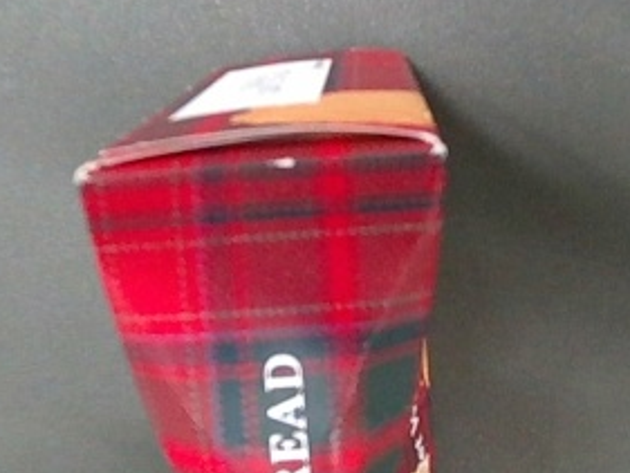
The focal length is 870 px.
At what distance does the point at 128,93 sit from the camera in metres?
0.20

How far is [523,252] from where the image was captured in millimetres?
197

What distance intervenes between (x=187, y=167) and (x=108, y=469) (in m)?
0.15

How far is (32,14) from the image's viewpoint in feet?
0.64

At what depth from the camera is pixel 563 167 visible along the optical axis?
19.2cm

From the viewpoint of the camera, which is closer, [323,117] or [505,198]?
[323,117]

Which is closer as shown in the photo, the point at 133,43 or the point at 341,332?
the point at 341,332

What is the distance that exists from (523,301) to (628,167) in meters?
0.04

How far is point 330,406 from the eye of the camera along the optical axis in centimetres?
9.4

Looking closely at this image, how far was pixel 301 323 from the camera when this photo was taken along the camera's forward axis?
0.304 ft

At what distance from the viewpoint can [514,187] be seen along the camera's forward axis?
19.4cm

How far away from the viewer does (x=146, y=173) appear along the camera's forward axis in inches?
3.60

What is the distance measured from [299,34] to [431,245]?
105 mm

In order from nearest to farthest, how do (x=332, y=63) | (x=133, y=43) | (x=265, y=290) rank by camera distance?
(x=265, y=290), (x=332, y=63), (x=133, y=43)

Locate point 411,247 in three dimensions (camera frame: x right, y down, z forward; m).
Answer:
(0.010, 0.001, 0.093)

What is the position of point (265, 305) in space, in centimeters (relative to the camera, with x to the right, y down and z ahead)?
(-0.5, 0.7, 9.2)

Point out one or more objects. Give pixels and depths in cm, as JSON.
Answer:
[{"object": "box", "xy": [267, 326], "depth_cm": 9.3}]
